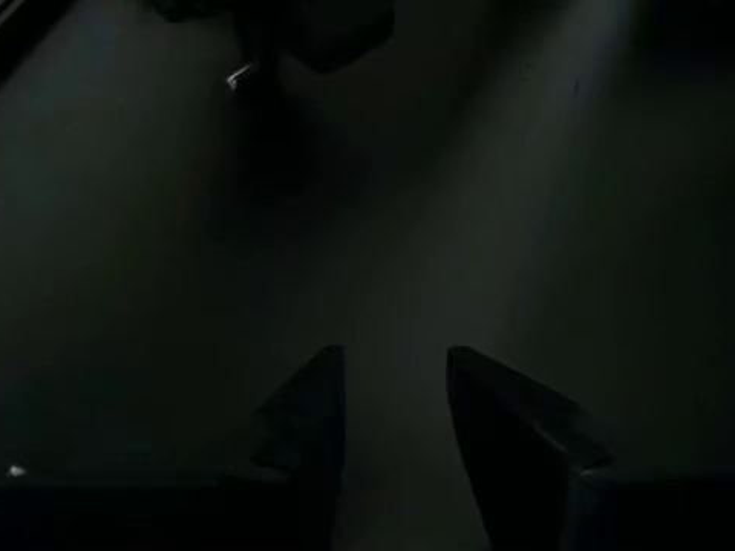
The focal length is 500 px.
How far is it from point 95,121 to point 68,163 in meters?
0.038

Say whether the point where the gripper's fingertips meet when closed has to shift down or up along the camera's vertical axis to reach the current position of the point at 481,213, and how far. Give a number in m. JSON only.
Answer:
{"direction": "up", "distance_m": 0.064}

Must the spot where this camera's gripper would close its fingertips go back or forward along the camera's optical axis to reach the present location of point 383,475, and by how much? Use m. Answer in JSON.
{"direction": "forward", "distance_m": 0.175}

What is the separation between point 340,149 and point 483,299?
148 mm

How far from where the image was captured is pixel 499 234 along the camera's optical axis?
346 mm

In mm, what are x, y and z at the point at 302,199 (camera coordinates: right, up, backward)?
(-46, 53, -346)

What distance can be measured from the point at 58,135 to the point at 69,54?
7.7 centimetres

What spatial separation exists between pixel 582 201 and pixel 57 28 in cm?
43.0

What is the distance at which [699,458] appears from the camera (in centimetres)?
29.9

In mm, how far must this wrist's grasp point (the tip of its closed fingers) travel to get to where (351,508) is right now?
201

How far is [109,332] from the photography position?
11.94 inches

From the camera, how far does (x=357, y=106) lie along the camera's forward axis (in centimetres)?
37.8

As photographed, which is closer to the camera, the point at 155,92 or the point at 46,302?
the point at 46,302

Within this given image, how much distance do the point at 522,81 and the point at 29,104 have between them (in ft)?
1.243

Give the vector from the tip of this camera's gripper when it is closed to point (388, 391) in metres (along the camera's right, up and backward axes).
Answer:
(0.006, -0.050, -0.192)

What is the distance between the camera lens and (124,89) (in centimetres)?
37.1

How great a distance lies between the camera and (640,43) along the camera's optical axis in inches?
16.50

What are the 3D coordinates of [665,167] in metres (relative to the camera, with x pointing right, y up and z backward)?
(0.222, 0.080, -0.375)

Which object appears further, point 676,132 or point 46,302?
point 676,132

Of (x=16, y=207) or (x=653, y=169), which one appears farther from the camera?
(x=653, y=169)

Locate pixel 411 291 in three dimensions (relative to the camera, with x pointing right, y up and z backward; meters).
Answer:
(0.028, -0.011, -0.326)

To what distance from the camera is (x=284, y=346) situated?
12.10 inches

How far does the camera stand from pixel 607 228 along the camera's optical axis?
353 mm

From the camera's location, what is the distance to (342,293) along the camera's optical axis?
323 mm

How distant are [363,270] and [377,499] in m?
0.140
